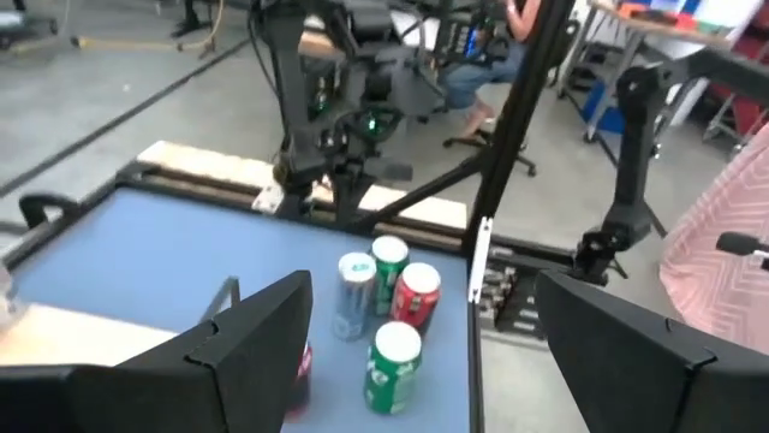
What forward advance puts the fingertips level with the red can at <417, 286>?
The approach-axis offset between the TCP and the red can at <417, 286> is 376mm.
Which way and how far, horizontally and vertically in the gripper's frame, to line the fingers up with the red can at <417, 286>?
To center the red can at <417, 286> on the tool axis, the gripper moves 30mm to the right and 213mm down.
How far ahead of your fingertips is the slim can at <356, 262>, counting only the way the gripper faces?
For the fingertips to be even with the slim can at <356, 262>, the arm must advance 398mm.
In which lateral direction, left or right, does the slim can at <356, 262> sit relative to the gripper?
To line up with the slim can at <356, 262>, the gripper must shift left.
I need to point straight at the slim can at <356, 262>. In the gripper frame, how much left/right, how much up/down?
To center the slim can at <356, 262> on the tool axis, the gripper moves 55mm to the left and 188mm down.
